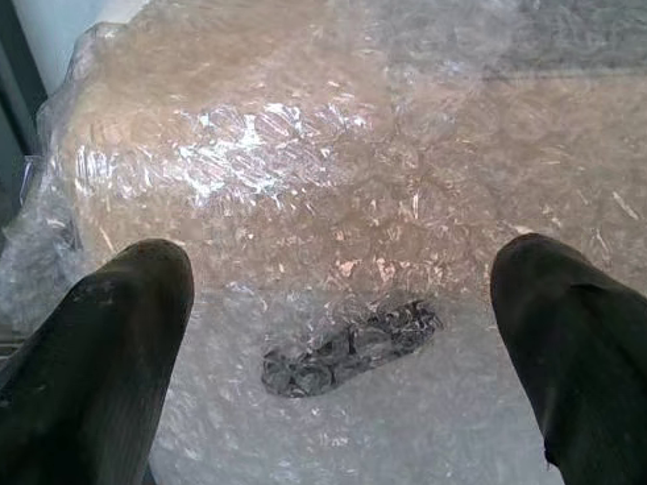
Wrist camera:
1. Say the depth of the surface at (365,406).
6.4 in
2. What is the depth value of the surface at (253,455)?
7.2 in
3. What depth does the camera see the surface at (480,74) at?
4.8 in
